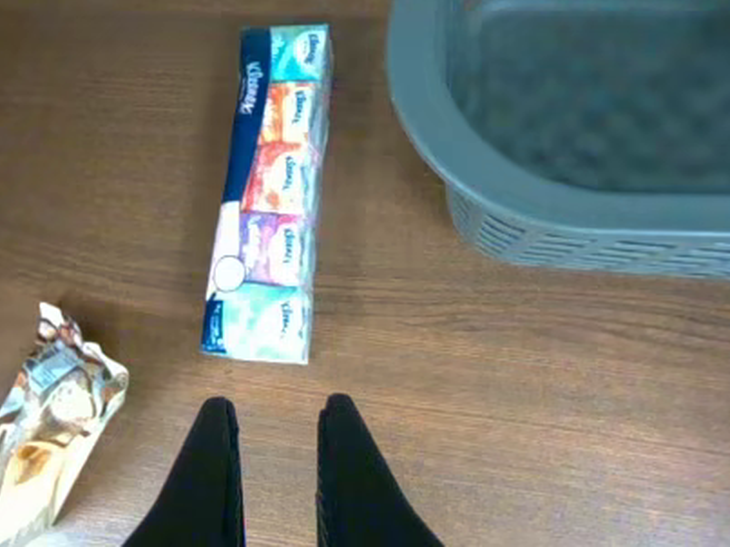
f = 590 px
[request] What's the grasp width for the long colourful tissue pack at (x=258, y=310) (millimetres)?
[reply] 73 mm
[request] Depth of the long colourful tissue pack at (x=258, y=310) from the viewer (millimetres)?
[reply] 421 mm
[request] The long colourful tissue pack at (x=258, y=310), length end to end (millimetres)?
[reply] 263 mm
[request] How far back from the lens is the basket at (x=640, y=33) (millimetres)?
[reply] 466 mm
